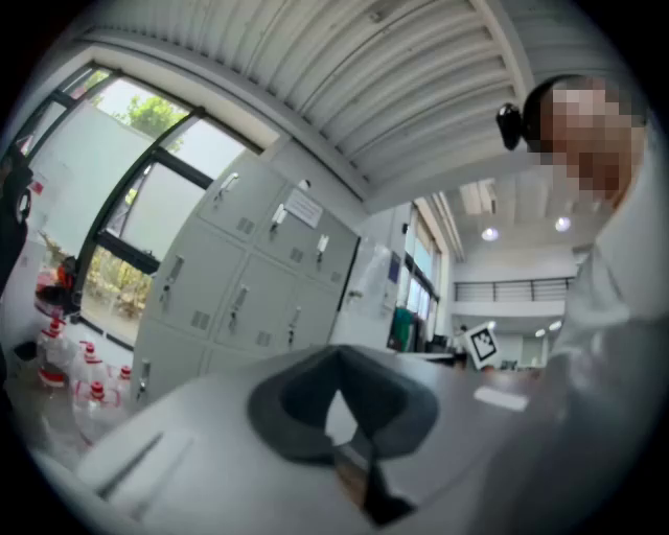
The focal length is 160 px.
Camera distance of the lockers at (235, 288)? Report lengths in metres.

Roughly 0.61 m.

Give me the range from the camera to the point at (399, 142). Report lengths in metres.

1.27 m or so.

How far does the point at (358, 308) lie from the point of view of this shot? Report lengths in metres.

1.11 m.

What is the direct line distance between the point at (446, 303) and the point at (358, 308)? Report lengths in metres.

About 5.41 m, straight-line.

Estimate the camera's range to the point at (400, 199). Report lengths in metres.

Its depth is about 1.63 m.

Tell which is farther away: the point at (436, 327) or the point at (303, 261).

That's the point at (436, 327).

